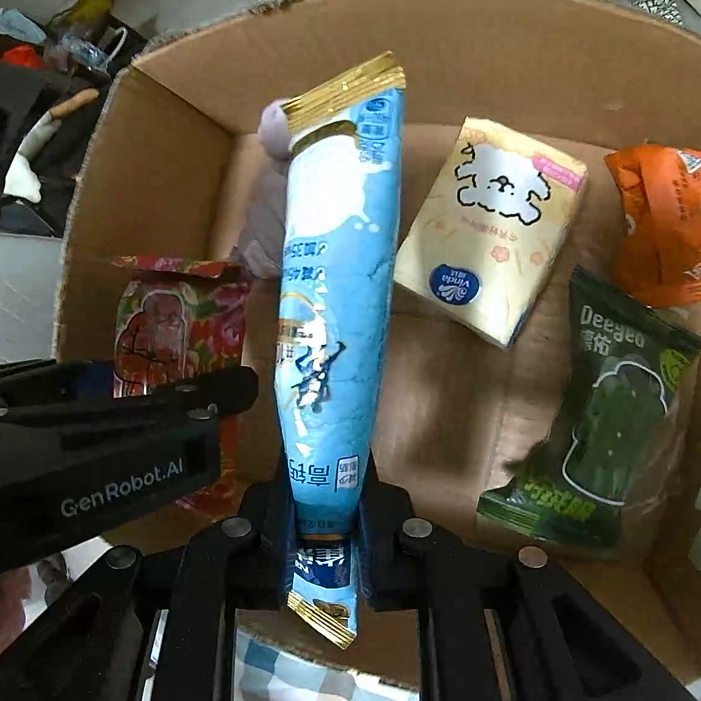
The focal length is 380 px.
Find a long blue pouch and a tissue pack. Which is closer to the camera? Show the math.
Long blue pouch: at (337, 282), depth ~ 7.8 cm
Tissue pack: at (494, 236), depth ~ 14.2 cm
Compare the depths: 7.8 < 14.2
Closer to the camera: long blue pouch
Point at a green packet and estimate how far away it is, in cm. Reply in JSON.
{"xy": [610, 407], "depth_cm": 12.2}
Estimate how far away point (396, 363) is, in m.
0.205
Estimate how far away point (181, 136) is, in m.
0.200
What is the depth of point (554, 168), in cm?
12.7
